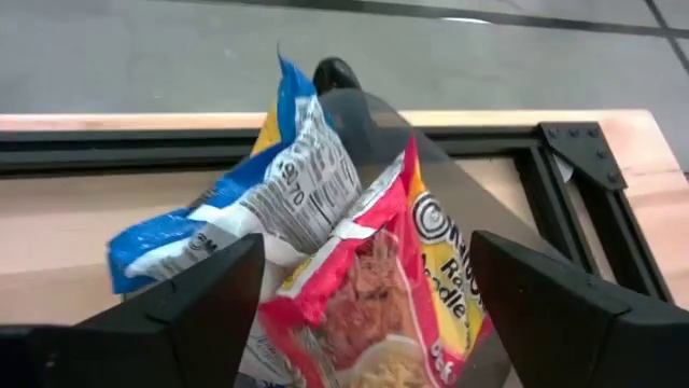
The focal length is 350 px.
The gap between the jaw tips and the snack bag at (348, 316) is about 2.6 centimeters.
